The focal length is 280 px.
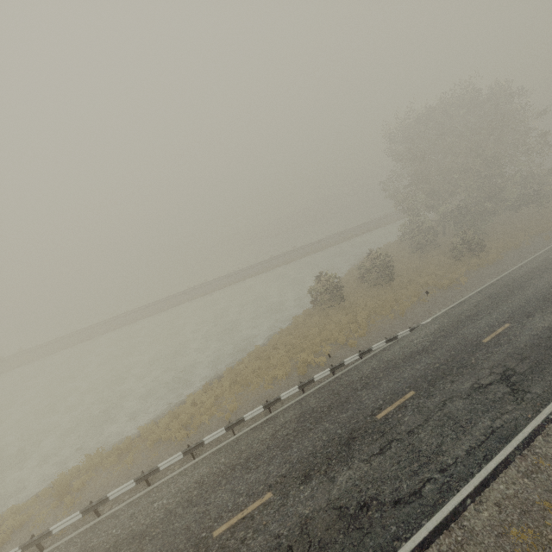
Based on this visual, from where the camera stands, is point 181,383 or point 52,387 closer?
point 181,383

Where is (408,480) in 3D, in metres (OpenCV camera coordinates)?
(4.42, 6.84, 9.22)

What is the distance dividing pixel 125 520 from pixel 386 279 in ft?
76.2

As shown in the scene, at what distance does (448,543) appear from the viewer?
7637 millimetres

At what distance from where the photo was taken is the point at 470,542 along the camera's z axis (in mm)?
7547

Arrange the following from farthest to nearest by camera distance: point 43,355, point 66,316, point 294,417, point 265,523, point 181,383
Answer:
point 66,316
point 43,355
point 181,383
point 294,417
point 265,523

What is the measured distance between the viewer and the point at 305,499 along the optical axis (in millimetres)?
9516

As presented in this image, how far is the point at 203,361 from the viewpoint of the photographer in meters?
22.4

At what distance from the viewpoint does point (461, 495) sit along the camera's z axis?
27.8 feet

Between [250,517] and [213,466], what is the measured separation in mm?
3047

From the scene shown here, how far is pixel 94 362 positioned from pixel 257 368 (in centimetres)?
2147

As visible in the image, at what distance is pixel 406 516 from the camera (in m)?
8.35

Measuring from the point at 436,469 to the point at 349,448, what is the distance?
9.74 ft

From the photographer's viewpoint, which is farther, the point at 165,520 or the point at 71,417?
the point at 71,417

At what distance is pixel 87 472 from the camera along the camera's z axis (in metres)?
14.1

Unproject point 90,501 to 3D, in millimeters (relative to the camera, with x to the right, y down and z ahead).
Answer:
(-7457, 9091, 11125)

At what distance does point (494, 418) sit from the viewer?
10398mm

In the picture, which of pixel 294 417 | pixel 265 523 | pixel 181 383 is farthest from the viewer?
pixel 181 383

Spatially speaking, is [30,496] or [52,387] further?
[52,387]

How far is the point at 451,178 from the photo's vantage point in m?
30.2

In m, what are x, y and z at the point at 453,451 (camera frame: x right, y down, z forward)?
(6.23, 6.17, 9.70)
